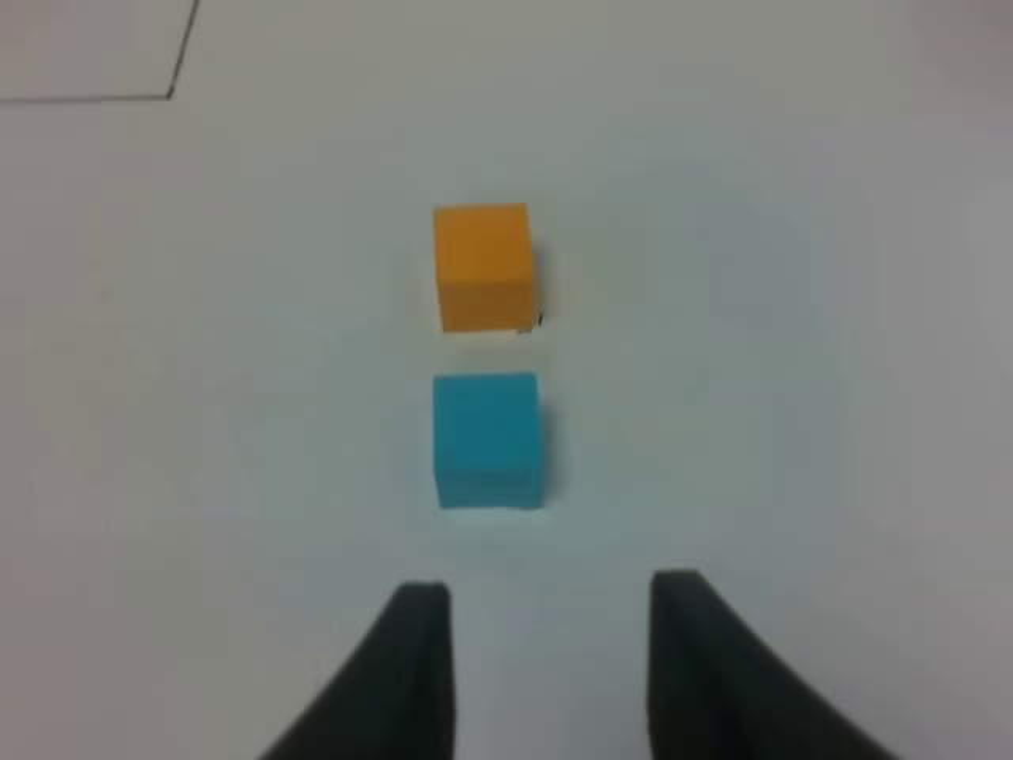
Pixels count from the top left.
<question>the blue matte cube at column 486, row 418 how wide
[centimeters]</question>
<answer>Probably around 4.0 centimeters.</answer>
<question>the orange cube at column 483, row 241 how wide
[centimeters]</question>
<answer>Probably around 4.0 centimeters.</answer>
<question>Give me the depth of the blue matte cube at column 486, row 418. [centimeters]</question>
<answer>Somewhere near 36.3 centimeters.</answer>
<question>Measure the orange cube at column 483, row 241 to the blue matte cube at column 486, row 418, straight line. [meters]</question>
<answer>They're about 0.085 meters apart.</answer>
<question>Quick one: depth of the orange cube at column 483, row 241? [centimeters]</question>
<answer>40.6 centimeters, roughly.</answer>
